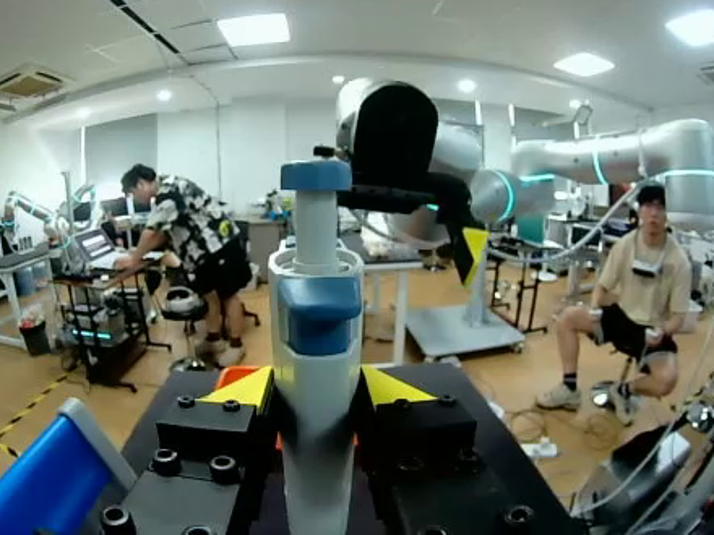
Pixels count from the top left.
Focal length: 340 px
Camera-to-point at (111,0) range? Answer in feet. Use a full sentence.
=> The range from the camera to the point at (111,0) is 4.4 ft.
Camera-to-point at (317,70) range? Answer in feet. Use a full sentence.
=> The range from the camera to the point at (317,70) is 11.7 ft.
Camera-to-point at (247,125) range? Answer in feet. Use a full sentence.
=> The range from the camera to the point at (247,125) is 15.5 ft.
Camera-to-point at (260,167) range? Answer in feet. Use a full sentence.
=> The range from the camera to the point at (260,167) is 16.1 ft.
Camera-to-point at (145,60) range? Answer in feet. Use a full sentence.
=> The range from the camera to the point at (145,60) is 8.6 ft.
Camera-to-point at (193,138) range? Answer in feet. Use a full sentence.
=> The range from the camera to the point at (193,138) is 15.5 ft.
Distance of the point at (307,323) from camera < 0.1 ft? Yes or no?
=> no
